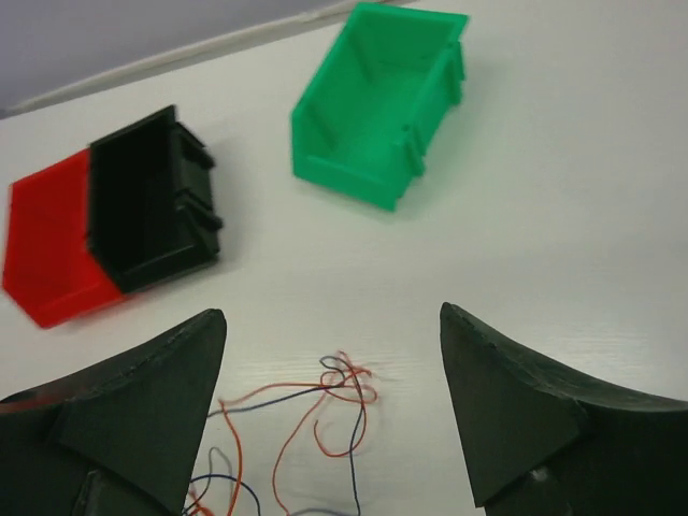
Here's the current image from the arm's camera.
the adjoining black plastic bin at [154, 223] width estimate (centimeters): 13.2
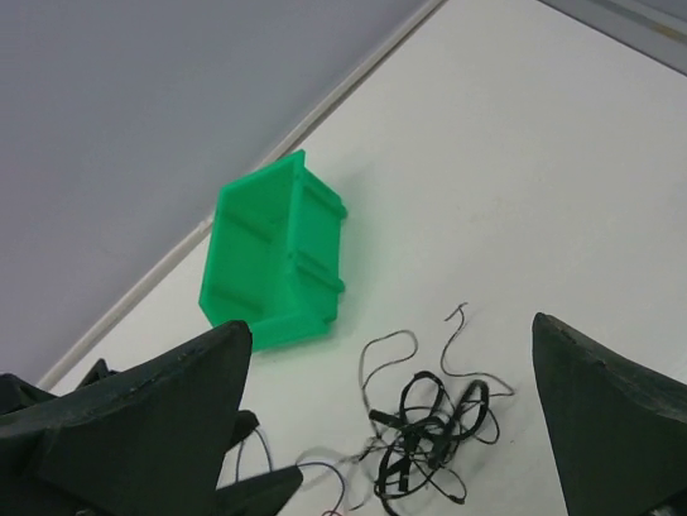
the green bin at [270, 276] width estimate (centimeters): 13.4
